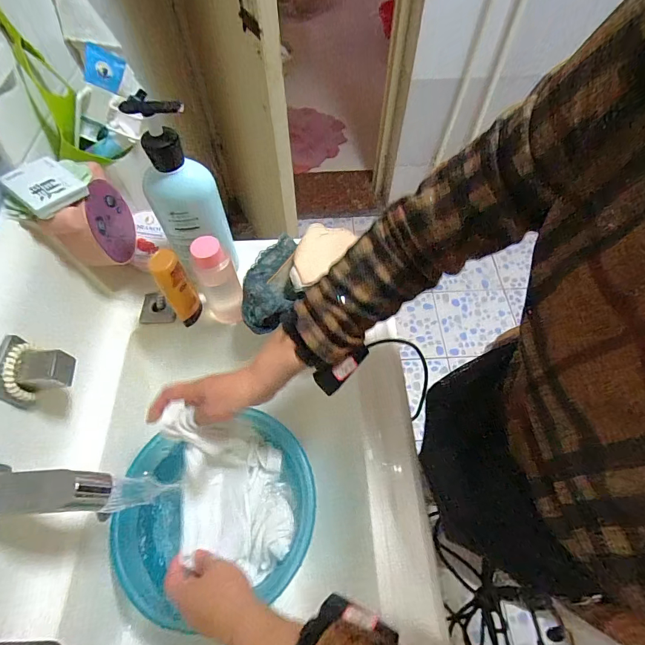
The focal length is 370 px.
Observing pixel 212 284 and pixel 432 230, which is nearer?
pixel 432 230

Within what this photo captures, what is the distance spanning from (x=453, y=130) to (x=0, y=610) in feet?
5.236

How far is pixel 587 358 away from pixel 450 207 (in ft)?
0.477

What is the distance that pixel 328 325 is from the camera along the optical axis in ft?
1.207

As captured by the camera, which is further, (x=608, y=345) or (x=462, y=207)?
(x=462, y=207)

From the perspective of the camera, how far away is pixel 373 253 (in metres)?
0.345

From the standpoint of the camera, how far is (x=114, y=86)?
568 millimetres

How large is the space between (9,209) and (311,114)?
73.34 inches

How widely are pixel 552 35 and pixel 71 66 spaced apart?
1.322 meters

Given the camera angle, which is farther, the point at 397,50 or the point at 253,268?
the point at 397,50

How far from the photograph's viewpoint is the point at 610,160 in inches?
8.06

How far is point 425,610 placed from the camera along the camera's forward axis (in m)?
0.410

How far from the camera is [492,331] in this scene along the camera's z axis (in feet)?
4.687

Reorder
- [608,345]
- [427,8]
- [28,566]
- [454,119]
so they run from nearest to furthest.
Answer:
[608,345]
[28,566]
[427,8]
[454,119]

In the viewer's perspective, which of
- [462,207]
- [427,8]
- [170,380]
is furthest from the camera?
[427,8]

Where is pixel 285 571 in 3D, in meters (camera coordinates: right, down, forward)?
(-0.045, 0.304, 0.451)

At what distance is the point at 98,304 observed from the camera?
1.782ft

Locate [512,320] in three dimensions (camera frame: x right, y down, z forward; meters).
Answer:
(0.736, -0.006, 1.435)

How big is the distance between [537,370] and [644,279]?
0.322 ft

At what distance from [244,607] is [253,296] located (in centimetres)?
35.7

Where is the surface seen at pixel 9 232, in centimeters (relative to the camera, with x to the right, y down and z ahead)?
(-36.0, -10.3, 42.6)

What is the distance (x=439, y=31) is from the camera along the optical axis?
47.77 inches

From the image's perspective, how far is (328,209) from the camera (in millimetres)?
1649
